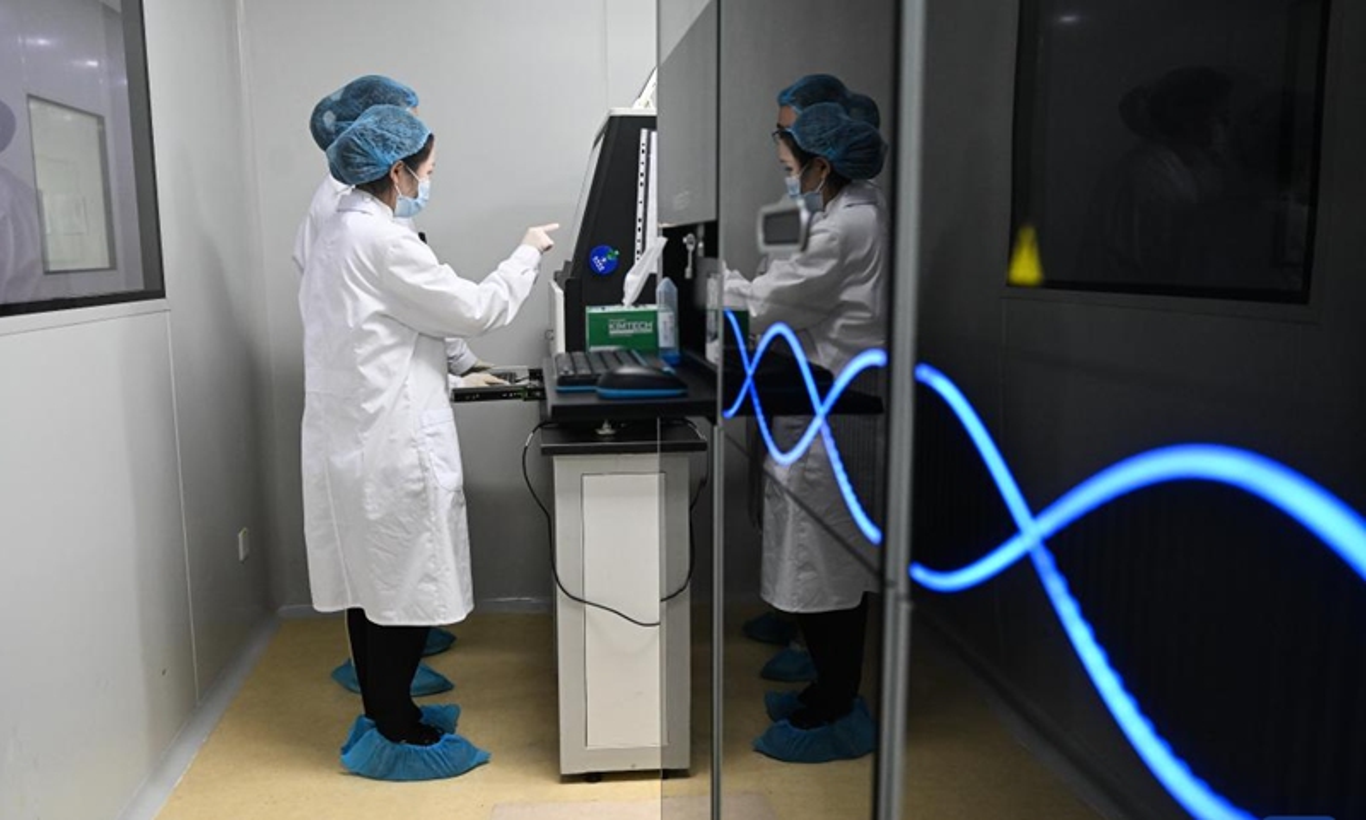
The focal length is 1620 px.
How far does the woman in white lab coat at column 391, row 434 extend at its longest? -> roughly 5.1 ft
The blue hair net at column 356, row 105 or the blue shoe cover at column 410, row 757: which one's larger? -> the blue shoe cover
